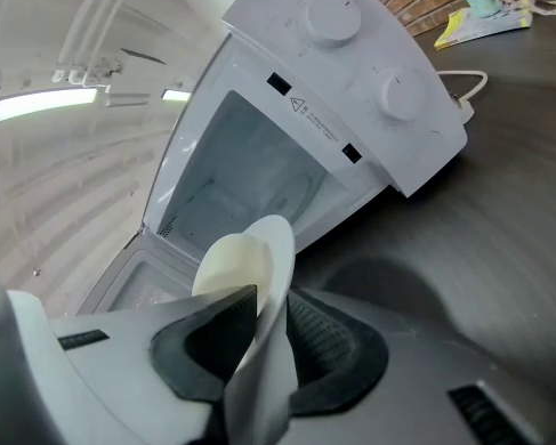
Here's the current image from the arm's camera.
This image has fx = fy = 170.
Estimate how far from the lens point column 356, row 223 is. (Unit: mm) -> Approx. 225 mm
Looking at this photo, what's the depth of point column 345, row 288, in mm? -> Approx. 188 mm
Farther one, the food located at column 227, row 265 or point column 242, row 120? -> Point column 242, row 120
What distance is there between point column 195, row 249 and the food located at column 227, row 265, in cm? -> Approx. 22.2 cm
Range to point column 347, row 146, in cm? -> Approx. 16.5 cm
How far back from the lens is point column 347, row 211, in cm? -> Approx. 21.8 cm
